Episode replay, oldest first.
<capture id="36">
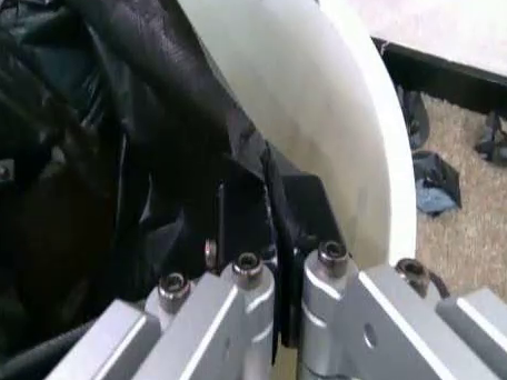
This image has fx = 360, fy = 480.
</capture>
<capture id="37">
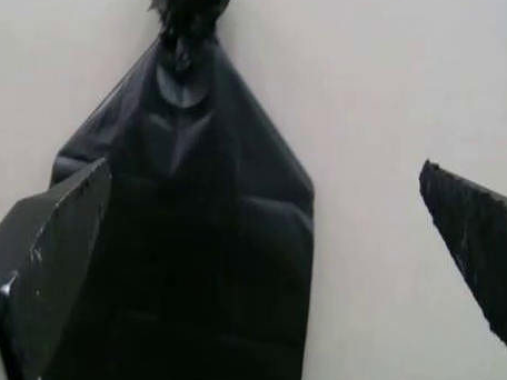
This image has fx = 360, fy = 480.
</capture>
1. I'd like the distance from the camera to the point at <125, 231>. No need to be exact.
16 in
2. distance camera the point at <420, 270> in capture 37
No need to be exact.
16 in
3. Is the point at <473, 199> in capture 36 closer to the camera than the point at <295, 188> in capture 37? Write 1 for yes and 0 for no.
0
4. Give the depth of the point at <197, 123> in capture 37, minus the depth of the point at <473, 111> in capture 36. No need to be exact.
-5 in
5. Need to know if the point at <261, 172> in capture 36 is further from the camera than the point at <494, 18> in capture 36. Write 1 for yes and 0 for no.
0
